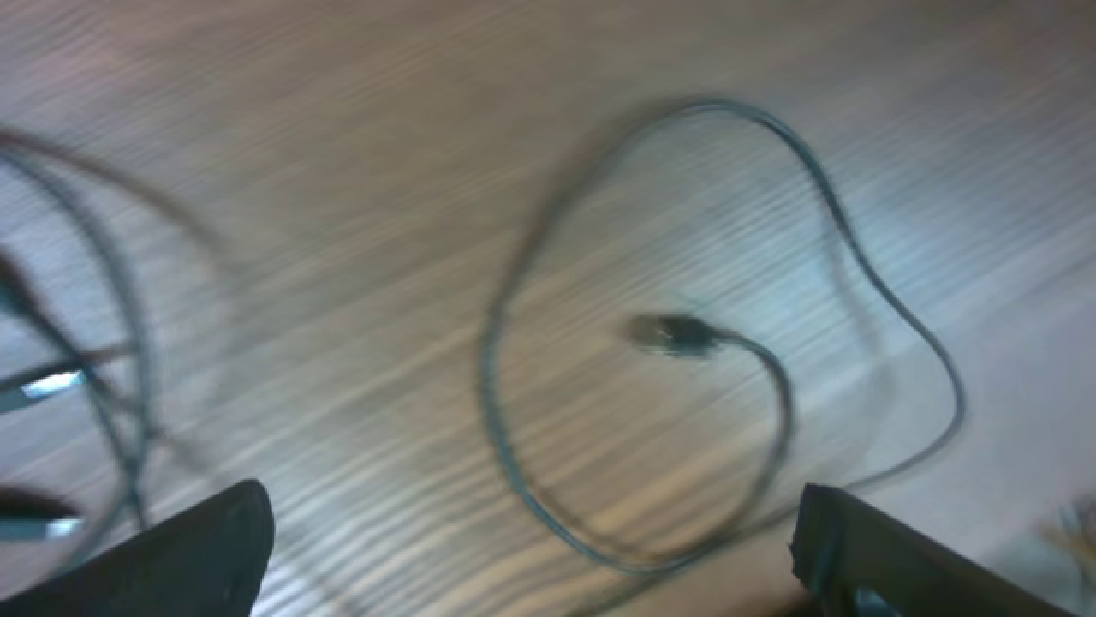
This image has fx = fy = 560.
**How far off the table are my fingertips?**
Approx. 11.8 cm

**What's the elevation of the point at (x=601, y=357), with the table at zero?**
Approx. 0.0 cm

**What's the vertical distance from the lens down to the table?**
Approx. 19.6 cm

